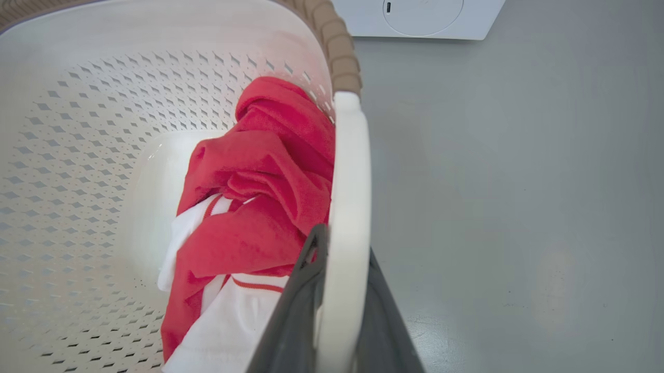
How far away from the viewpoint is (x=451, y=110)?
0.292 metres

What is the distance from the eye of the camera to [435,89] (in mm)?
298

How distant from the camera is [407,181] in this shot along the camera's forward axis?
294 mm

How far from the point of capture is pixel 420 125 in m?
0.297

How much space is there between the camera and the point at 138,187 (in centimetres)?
26.9

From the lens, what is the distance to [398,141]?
295 mm

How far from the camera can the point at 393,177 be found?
0.296 metres

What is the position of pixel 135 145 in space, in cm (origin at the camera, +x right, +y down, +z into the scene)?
(-20.5, -4.1, 26.2)

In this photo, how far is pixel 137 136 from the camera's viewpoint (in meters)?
0.260

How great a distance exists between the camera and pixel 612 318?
0.220 metres
